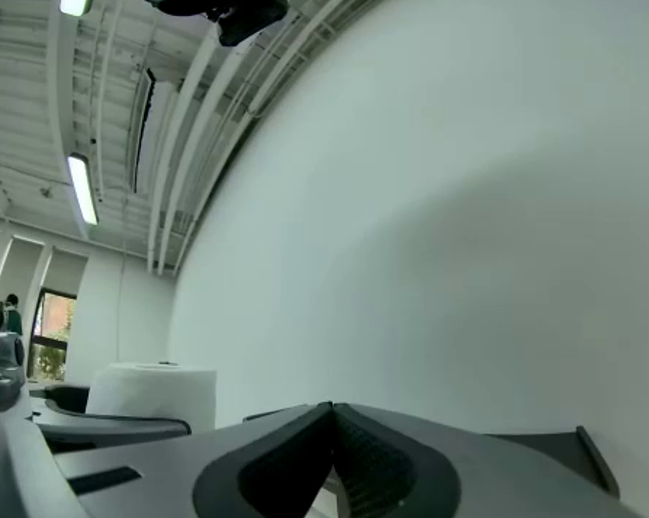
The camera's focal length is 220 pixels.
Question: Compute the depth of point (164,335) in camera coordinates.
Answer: 2.90 metres.

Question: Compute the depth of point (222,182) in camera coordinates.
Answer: 1.78 metres.

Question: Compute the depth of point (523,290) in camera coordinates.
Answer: 0.13 metres.

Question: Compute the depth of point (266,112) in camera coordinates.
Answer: 1.39 metres.

